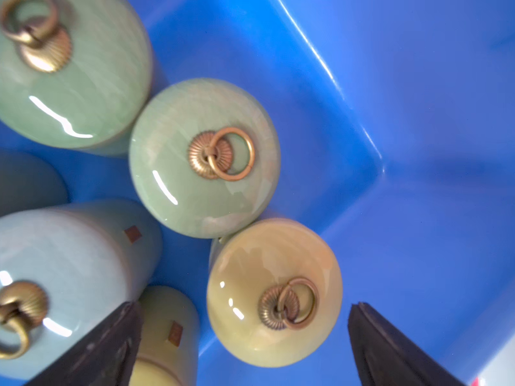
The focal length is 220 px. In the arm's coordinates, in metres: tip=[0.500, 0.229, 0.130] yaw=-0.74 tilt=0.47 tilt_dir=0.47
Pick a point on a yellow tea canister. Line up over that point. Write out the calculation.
Yellow tea canister: pixel (262, 267)
Spot straight below the gripper: (244, 295)
Offset right in the image ≈ 0.009 m
Offset up in the image ≈ 0.014 m
Image right, in the arm's axes = (cos(yaw), sin(yaw)) = (cos(-0.74), sin(-0.74)) = (0.738, -0.674)
Image up, in the arm's axes = (-sin(yaw), cos(yaw)) = (0.674, 0.738)
Move = offset right × image right + offset up × image up = 0.009 × (0.738, -0.674) + 0.014 × (0.674, 0.738) = (0.016, 0.004) m
Target = tip + move = (0.500, 0.229) + (0.016, 0.004) = (0.516, 0.233) m
Length of the move = √(0.016² + 0.004²) = 0.016 m
Lined up before moving (within 0.02 m)? 0.016 < 0.02, so yes
